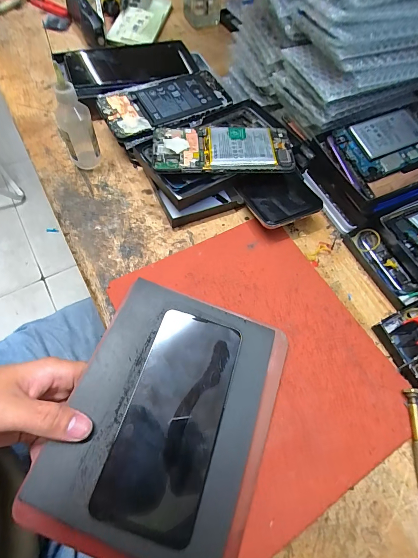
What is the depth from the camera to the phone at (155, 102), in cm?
38.7
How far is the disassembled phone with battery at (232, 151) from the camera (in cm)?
33.6
